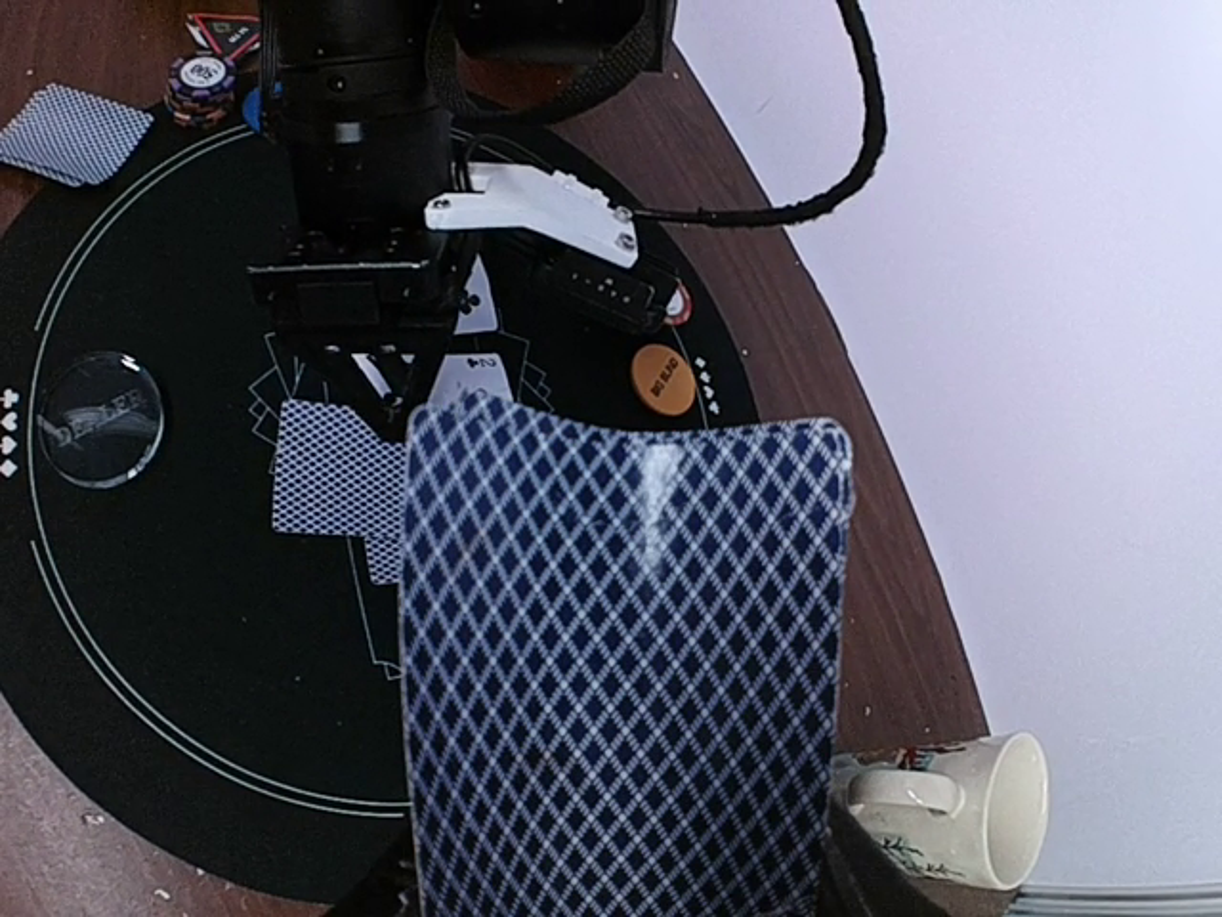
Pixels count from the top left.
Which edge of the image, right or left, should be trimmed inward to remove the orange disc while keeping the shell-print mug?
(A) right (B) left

B

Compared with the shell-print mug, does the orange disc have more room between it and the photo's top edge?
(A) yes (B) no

B

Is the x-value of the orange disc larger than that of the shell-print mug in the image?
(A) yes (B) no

B

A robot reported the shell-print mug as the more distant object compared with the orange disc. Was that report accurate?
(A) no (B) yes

A

